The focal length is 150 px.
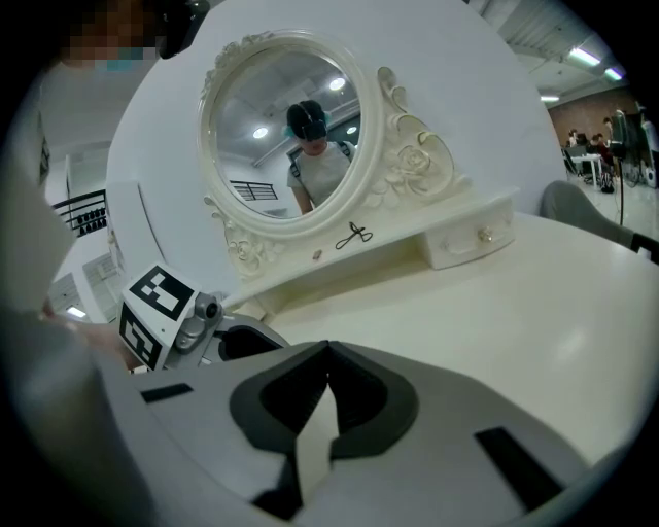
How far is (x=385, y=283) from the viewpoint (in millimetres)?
280

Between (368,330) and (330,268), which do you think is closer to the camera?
(368,330)

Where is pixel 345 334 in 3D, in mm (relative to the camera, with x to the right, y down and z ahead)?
(20, 99, 209)

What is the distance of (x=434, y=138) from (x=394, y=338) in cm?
36.8

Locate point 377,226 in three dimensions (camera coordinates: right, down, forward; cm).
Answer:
(9.8, -8.0, 32.1)

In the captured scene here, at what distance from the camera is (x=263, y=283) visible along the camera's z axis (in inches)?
13.57

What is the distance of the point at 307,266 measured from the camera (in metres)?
0.290

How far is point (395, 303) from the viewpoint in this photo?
218 mm

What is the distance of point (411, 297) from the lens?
0.693 feet

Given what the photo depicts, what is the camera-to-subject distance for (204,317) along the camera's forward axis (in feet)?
0.439

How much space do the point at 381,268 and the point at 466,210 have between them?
0.673ft

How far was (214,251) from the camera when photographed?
21.61 inches

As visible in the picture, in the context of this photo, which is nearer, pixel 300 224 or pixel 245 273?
pixel 300 224

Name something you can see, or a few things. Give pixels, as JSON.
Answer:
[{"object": "oval mirror", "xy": [283, 144]}]

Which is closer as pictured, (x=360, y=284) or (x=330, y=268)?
(x=360, y=284)

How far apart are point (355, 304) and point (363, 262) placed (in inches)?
4.72

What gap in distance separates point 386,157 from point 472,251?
0.236 meters

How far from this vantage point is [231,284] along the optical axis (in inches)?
23.24
